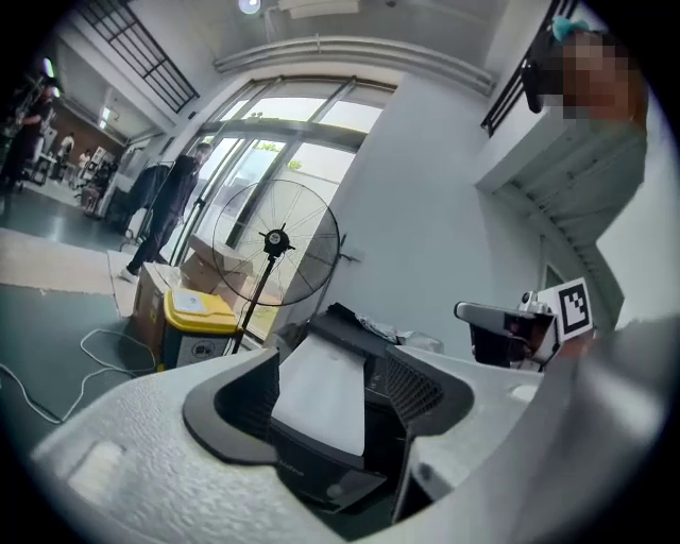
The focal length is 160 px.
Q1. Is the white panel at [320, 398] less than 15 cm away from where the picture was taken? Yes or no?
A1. no

